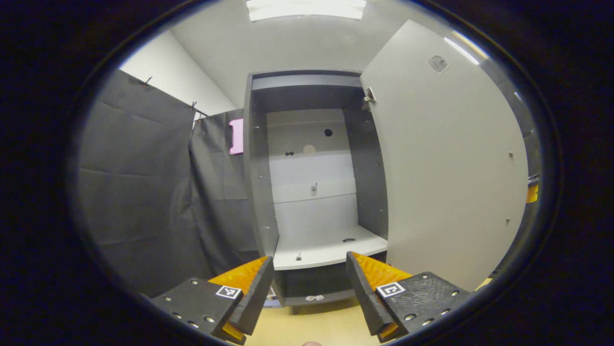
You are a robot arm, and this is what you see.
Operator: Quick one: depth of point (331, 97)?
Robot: 55.7 centimeters.
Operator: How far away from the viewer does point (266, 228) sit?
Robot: 41.5 centimeters.
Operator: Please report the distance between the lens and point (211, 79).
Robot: 169.9 centimeters.
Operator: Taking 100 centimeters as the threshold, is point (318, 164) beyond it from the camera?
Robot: No.
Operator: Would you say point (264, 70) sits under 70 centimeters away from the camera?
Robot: Yes.
